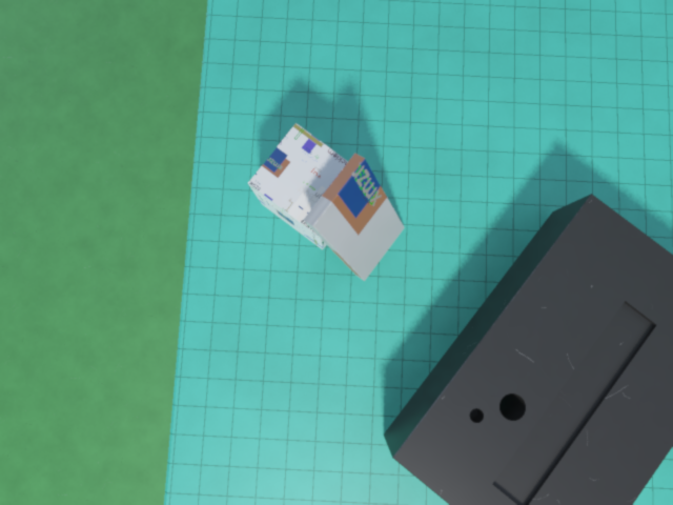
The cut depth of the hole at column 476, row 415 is 1.1 centimetres.
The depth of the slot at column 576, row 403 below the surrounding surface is 0.3 centimetres.
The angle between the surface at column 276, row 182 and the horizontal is 0 deg.
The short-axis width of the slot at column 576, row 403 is 2.2 centimetres.
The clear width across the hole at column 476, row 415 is 0.8 centimetres.
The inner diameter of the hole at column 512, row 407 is 1.5 centimetres.
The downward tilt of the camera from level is 83 deg.
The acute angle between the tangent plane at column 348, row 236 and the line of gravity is 27 deg.
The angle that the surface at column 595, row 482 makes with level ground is 0 deg.
